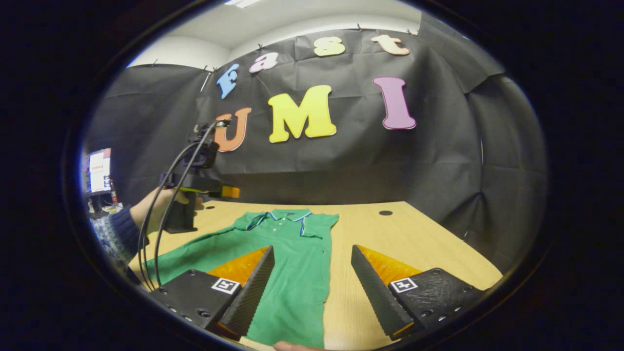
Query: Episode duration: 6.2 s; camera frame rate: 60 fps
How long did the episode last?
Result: The episode lasted 6.2 s.
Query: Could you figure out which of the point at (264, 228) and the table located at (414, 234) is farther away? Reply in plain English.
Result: That would be the point at (264, 228).
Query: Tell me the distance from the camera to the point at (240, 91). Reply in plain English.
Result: I'd estimate 81.4 cm.
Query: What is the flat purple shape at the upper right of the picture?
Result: It is a capital letter I fixed to the dark backdrop.
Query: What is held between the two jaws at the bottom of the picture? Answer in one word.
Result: Nothing
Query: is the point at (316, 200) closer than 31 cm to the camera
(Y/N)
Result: N
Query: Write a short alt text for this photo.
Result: A fisheye view of a gripper over a table with a garment on it, in front of a dark backdrop decorated with colourful letters.
